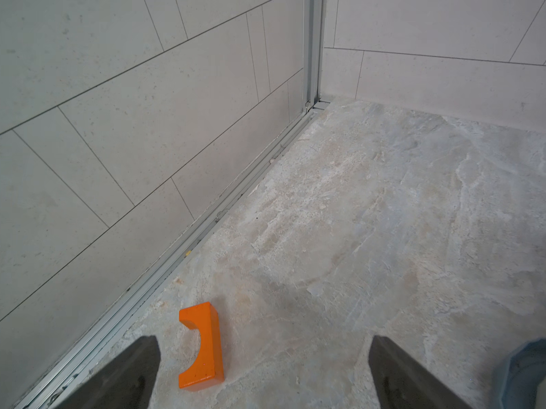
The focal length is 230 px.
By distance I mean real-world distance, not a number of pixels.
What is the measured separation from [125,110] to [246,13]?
0.678 feet

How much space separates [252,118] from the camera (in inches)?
15.76

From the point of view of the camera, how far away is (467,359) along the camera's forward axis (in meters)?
0.19

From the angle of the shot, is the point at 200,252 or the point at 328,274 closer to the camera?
the point at 328,274

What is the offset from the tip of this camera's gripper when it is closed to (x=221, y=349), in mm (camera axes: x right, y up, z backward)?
(-46, -74, -116)

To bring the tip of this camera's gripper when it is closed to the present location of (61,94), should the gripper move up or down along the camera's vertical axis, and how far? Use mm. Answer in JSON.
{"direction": "up", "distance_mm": 140}

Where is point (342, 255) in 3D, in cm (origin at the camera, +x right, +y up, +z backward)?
(7.8, -5.6, -26.1)

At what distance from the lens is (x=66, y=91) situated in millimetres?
190

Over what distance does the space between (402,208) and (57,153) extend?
369mm

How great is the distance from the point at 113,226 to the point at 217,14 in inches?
10.50

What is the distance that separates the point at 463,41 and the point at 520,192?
230 mm

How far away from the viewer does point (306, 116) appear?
0.48 m

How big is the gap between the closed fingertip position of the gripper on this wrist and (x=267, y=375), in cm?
13.2

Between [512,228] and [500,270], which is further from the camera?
[512,228]

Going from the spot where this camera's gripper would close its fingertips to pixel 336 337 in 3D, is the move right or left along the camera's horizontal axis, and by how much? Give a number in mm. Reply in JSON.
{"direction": "right", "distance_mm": 61}

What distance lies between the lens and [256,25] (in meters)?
0.34

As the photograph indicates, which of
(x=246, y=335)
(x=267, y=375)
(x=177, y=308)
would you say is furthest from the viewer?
(x=177, y=308)

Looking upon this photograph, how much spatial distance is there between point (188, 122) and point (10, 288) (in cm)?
23.7

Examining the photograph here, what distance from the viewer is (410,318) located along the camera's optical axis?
0.702 ft

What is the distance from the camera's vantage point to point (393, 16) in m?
0.39

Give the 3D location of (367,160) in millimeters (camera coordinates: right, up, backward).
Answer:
(143, 61, -356)

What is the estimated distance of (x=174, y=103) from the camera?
0.28m

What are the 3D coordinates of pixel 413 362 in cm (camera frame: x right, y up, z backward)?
(4.5, -4.8, -7.3)

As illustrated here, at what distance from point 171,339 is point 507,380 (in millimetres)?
283

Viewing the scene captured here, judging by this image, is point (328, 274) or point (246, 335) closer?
point (246, 335)

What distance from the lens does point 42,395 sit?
216 mm

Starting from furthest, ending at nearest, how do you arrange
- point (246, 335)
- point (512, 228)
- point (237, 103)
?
point (237, 103) → point (512, 228) → point (246, 335)
